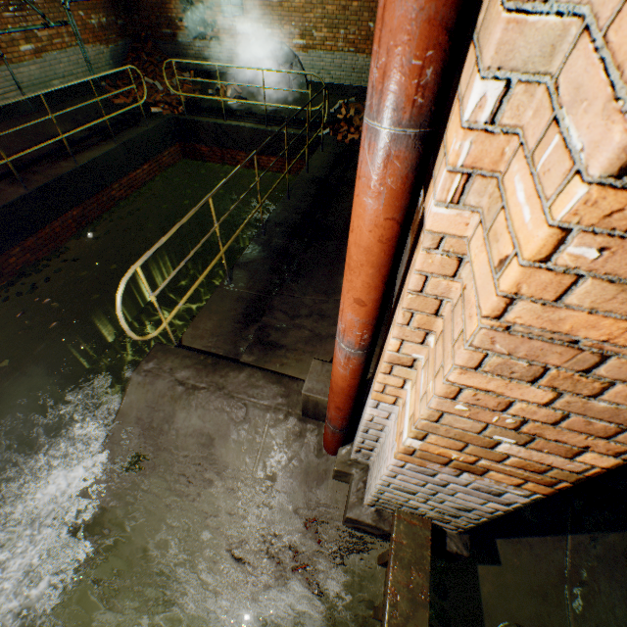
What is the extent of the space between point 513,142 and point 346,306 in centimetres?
84

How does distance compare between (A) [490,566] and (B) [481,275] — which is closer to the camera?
(B) [481,275]

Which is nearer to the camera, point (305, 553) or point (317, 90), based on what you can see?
point (305, 553)

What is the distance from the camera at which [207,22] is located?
9172 millimetres

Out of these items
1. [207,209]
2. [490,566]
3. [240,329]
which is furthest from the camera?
[207,209]

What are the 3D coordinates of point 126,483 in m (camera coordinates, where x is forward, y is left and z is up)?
(2.74, 1.63, -1.48)

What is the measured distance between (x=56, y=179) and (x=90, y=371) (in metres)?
4.67

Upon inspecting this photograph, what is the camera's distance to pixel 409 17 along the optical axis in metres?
0.68

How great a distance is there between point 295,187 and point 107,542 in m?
6.00

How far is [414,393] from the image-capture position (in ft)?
4.57

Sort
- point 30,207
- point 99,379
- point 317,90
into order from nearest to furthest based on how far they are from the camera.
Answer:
1. point 30,207
2. point 99,379
3. point 317,90

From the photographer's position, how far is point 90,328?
26.6ft

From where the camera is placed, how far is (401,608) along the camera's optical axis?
71.4 inches

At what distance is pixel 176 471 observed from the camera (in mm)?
2777

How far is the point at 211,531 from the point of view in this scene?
2531 mm

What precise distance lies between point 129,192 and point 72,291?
2975mm

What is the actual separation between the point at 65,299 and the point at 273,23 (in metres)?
9.19

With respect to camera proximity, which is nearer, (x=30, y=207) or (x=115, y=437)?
(x=115, y=437)

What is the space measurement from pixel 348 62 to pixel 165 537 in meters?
11.2

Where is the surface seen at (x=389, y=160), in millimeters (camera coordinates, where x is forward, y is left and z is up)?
(891, -216, 436)

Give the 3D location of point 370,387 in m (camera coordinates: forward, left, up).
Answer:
(1.99, -0.36, -0.47)

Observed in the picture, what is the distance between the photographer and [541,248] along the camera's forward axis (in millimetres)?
562

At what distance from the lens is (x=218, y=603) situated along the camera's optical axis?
235 cm
